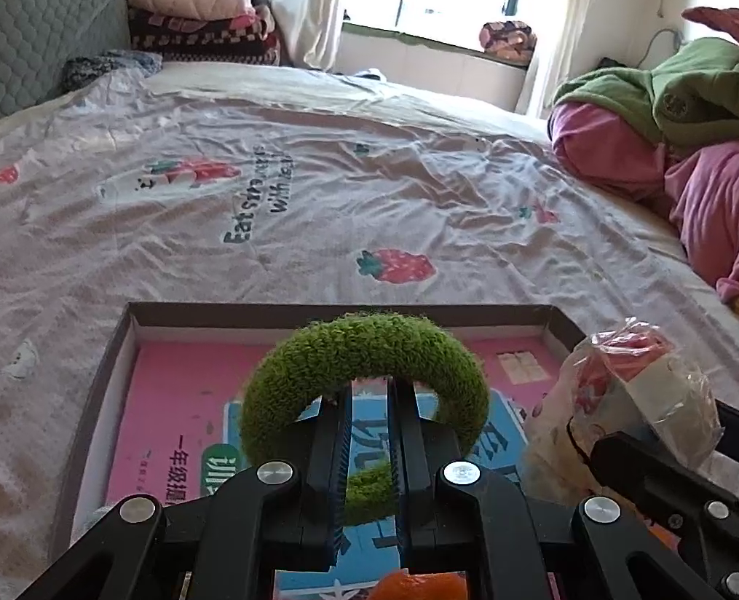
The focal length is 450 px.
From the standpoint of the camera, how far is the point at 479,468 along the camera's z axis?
0.081 metres

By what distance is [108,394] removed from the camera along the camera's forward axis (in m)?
0.202

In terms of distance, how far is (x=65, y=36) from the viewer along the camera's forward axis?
832 millimetres

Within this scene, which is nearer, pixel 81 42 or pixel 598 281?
pixel 598 281

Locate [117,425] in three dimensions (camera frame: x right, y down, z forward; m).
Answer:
(-0.131, 0.068, 0.203)

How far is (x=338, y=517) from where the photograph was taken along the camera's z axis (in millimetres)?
77

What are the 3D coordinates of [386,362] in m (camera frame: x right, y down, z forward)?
(0.004, 0.015, 0.106)

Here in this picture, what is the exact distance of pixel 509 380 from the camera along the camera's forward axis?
28.6 centimetres

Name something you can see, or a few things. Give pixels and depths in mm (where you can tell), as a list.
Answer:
- shallow brown box (105,373): 202 mm
- fuzzy green ring (363,355)
- strawberry-print sheet (236,206): 430 mm

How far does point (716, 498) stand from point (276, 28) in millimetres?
2536

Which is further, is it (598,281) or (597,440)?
(598,281)

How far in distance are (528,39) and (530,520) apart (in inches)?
124.18

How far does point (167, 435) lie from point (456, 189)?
1.608 ft

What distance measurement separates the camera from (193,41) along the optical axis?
143.2 cm

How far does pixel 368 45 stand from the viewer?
2.428 m

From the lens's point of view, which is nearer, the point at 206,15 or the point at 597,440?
the point at 597,440

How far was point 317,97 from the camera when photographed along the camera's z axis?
41.41 inches

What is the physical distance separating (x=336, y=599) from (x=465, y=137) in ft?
2.634
